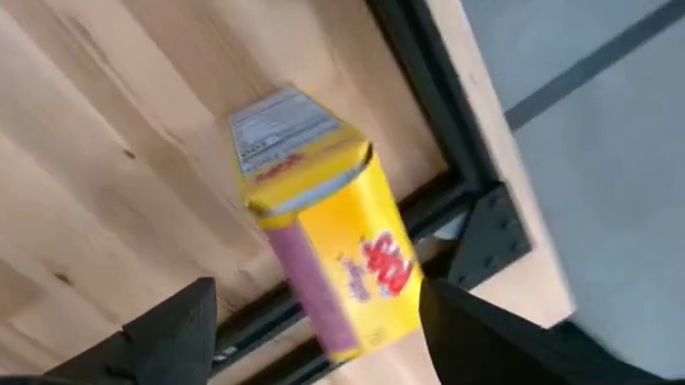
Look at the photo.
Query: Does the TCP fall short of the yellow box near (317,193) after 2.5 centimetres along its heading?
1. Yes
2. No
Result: 2
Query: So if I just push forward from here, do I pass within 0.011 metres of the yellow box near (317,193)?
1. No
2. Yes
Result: 1
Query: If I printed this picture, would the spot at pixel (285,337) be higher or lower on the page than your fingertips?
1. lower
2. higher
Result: 1
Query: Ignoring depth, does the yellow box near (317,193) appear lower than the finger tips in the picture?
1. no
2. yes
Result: 1
